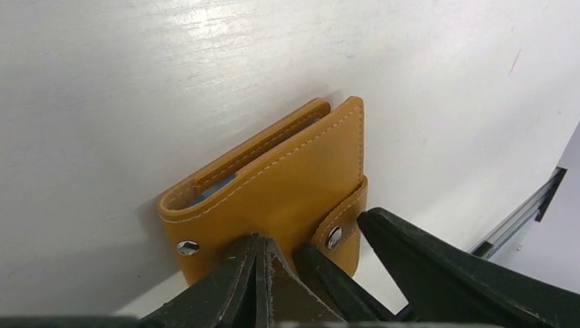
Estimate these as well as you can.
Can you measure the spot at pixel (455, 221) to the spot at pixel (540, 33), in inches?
Around 6.0 in.
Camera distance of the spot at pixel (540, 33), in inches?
The depth is 11.4 in.
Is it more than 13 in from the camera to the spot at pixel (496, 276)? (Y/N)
N.
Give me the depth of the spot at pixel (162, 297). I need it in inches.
Maybe 5.5 in.
